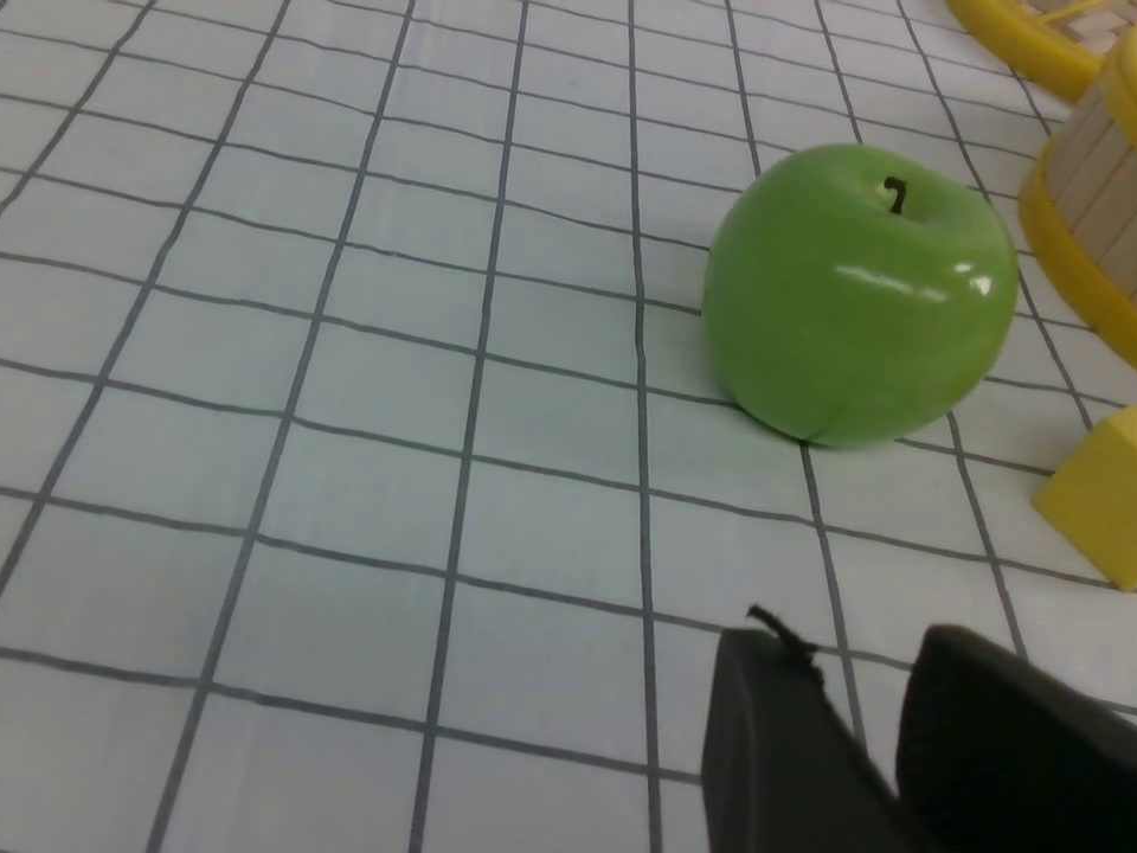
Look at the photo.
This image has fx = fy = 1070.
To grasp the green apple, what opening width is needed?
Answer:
~7.6cm
